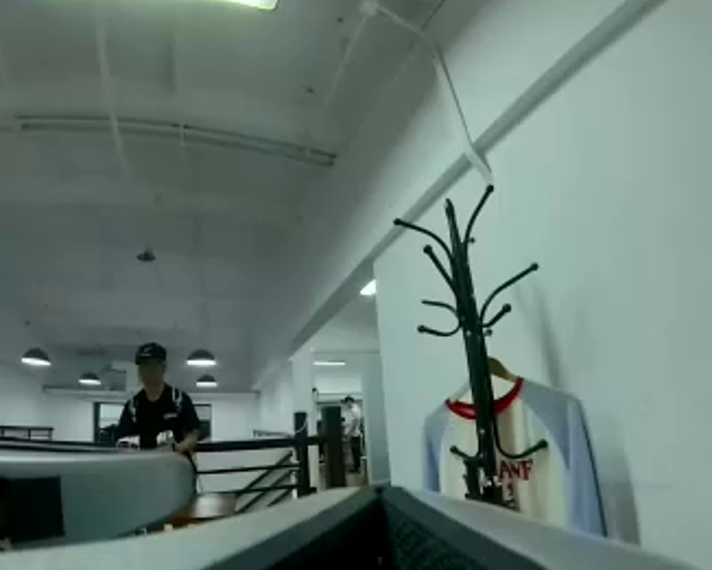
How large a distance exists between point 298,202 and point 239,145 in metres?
1.134

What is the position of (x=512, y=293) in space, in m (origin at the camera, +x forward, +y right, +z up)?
(1.089, 0.550, -0.024)

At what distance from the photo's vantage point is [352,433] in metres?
5.188

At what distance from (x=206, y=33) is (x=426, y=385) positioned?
103.66 inches

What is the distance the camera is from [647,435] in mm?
581

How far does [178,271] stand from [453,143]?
15.092 ft

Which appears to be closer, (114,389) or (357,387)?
(357,387)

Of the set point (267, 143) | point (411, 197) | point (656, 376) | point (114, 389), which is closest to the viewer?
point (656, 376)

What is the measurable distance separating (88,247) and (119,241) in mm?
556

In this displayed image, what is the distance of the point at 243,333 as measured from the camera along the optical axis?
5.927m

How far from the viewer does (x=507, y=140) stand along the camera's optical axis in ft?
3.919

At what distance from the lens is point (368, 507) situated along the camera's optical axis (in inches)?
3.57

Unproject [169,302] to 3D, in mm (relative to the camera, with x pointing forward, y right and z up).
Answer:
(5377, -3251, -256)

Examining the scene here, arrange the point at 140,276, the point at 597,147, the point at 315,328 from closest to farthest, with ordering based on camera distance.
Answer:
the point at 597,147, the point at 315,328, the point at 140,276

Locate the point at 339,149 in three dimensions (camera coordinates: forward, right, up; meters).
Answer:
(2.963, -0.158, 1.248)

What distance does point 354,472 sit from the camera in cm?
499.1

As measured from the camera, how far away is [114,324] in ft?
18.164

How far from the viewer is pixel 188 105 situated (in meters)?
2.462

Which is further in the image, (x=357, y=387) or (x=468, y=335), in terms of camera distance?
(x=357, y=387)

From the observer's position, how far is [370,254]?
84.89 inches

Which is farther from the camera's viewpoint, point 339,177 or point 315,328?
point 315,328

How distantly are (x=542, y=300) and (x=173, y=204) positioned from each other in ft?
12.579

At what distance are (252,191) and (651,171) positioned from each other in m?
3.586
